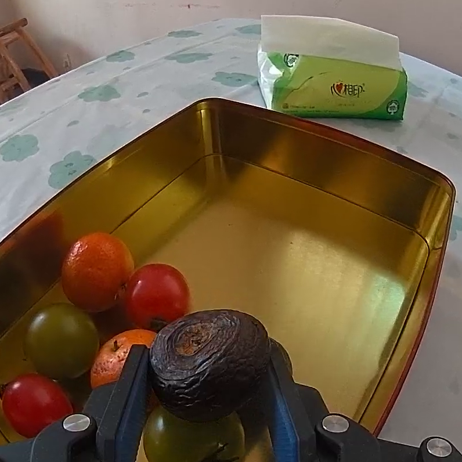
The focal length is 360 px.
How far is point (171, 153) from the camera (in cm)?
23.0
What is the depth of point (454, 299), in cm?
16.6
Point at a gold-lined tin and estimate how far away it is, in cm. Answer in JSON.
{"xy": [318, 241], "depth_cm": 20.2}
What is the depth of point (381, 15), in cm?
56.2
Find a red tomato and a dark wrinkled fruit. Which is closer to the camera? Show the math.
Red tomato: pixel (157, 293), depth ~ 15.7 cm
Dark wrinkled fruit: pixel (202, 352), depth ~ 10.4 cm
Comparison: 10.4 < 15.7
Closer: dark wrinkled fruit
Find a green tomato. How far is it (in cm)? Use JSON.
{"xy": [194, 450], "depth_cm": 10.8}
